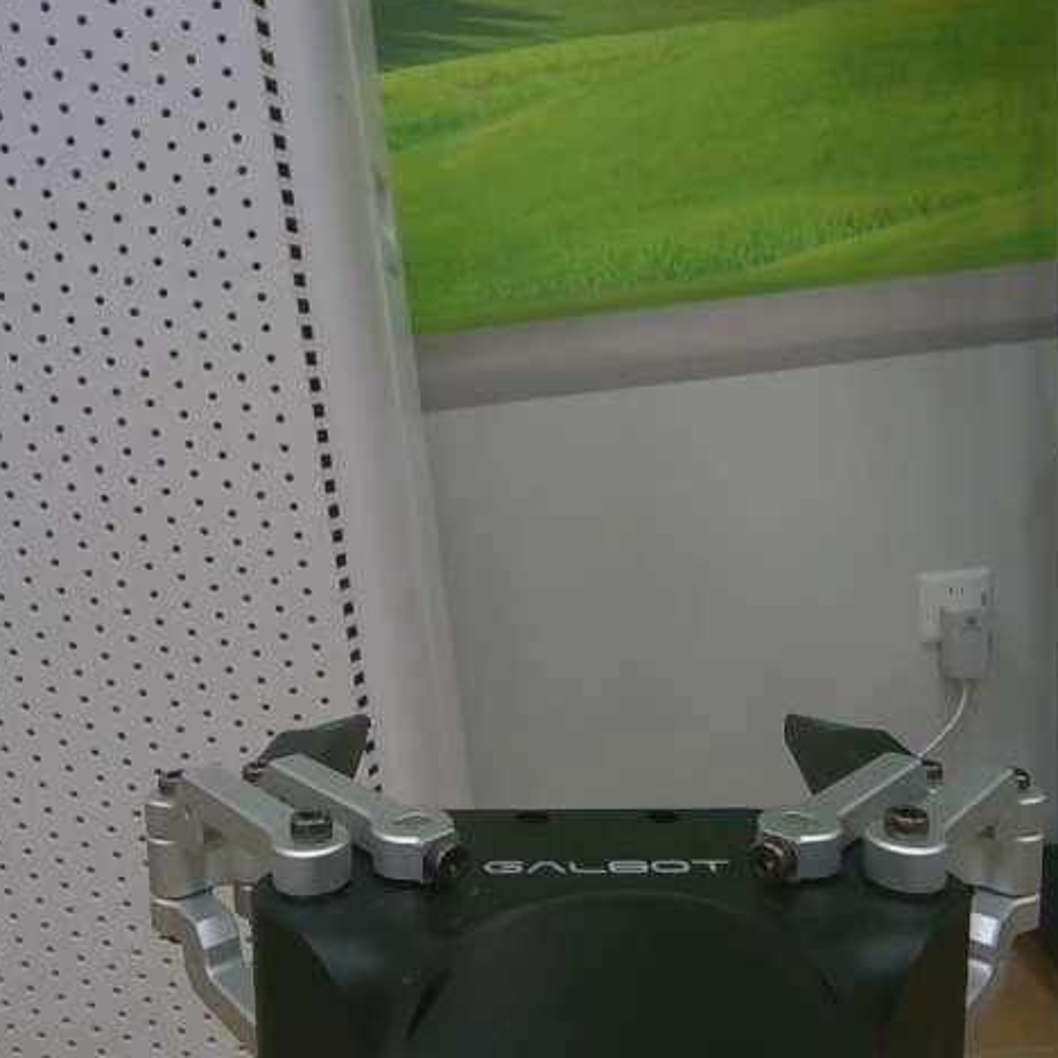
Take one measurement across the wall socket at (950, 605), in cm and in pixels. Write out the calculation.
Actual span ≈ 8.1 cm
Endpoints: (921, 608), (991, 603)
Span in the image = √((991 − 921)² + (608 − 603)²) = 70 px
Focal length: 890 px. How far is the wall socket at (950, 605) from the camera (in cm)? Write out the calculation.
Depth = focal length × actual span / span in the image = 890 × 8.1 / 70 = 103.0 cm
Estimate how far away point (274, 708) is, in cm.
50.9
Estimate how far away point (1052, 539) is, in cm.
104.3
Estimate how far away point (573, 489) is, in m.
1.032
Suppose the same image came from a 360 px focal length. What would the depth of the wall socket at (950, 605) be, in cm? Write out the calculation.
Depth = focal length × actual span / span in the image = 360 × 8.1 / 70 = 41.7 cm
